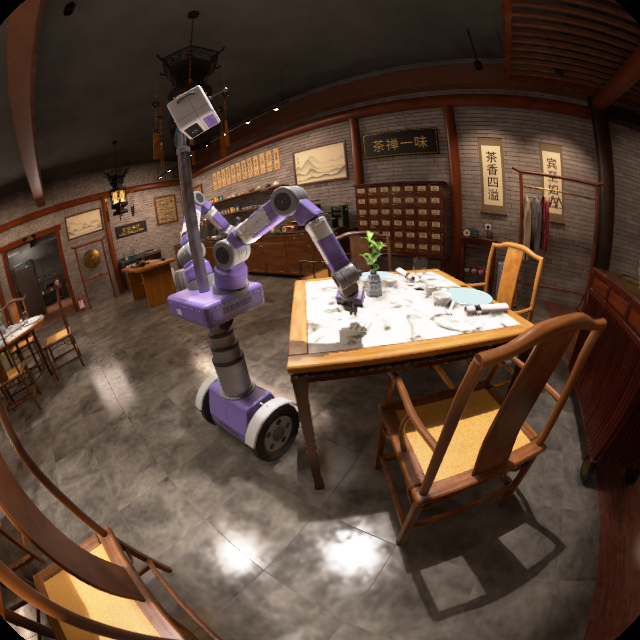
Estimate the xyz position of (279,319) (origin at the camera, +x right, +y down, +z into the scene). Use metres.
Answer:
(-0.476, -0.006, 3.058)

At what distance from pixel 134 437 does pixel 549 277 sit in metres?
4.916

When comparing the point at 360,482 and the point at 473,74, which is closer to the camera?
the point at 360,482

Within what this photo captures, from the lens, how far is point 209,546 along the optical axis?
2.561 ft

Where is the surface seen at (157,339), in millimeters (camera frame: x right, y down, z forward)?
(-2032, 244, 2844)

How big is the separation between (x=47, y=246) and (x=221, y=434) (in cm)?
1141.9

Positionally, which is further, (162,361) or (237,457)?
(162,361)

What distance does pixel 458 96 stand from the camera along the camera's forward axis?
2.288 metres

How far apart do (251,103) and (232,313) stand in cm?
506.5

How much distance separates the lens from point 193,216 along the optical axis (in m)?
0.916

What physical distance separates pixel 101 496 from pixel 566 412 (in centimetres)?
298.7

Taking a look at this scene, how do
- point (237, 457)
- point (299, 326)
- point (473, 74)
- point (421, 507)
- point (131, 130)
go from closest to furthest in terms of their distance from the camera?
point (421, 507) < point (299, 326) < point (237, 457) < point (473, 74) < point (131, 130)

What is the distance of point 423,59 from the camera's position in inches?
88.40

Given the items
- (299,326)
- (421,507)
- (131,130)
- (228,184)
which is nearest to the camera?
(421,507)

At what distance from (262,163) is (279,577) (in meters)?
5.981

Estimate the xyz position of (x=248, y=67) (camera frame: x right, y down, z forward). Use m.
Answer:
(-1.025, -3.619, 2.415)

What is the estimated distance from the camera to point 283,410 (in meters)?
1.229

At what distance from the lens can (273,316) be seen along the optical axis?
3.161 metres

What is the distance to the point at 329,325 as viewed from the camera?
3.351 ft

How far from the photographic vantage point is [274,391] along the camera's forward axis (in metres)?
1.838

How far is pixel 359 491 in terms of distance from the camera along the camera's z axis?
105.4cm

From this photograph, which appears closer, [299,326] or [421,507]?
[421,507]

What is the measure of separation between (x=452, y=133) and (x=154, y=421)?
4.590 m
